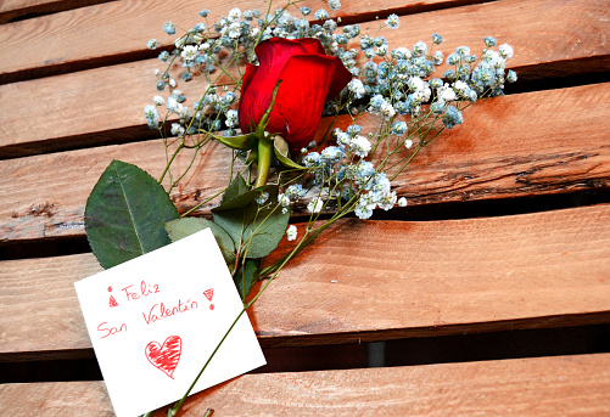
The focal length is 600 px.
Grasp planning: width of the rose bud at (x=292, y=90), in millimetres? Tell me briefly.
The width of the rose bud at (x=292, y=90) is 49 mm.
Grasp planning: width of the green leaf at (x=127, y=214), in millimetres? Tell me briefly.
The width of the green leaf at (x=127, y=214) is 51 mm.
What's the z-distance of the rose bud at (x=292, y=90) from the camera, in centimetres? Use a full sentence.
The rose bud at (x=292, y=90) appears at a camera distance of 31.9 cm.
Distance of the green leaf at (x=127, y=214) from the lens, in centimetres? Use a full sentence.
Measured from the camera, the green leaf at (x=127, y=214) is 33.7 cm away.
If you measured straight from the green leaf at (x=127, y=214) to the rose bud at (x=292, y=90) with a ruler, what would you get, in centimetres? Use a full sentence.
The distance of the green leaf at (x=127, y=214) from the rose bud at (x=292, y=90) is about 11.6 cm.
